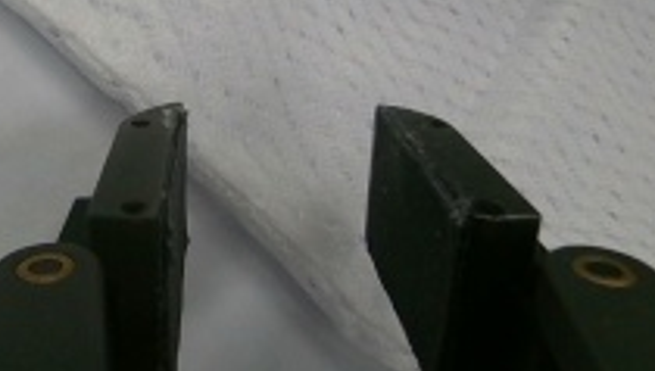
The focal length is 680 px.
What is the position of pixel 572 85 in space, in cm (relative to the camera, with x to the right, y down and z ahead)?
(5.6, -2.3, 16.8)

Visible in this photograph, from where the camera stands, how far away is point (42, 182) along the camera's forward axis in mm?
100

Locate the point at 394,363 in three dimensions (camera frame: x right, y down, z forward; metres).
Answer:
(0.010, 0.029, 0.117)

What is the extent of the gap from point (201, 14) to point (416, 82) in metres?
0.046

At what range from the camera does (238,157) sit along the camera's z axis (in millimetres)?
110

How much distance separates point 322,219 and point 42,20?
2.27 inches

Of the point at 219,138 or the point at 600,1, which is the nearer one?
the point at 219,138

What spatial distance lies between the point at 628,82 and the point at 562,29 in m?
0.021

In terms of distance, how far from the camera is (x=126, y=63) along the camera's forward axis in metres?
0.103

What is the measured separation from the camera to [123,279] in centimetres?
6.8

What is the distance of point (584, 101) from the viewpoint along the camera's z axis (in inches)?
6.62

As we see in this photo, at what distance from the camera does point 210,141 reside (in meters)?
0.107

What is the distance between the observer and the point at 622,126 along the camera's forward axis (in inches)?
6.76

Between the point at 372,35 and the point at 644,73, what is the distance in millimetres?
80

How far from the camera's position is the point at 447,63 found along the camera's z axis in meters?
0.149

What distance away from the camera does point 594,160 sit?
0.164 m

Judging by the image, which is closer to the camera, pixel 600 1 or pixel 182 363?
pixel 182 363

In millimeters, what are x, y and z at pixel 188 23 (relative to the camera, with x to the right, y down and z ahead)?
(-26, -30, 121)

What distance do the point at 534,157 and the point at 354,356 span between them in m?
0.062
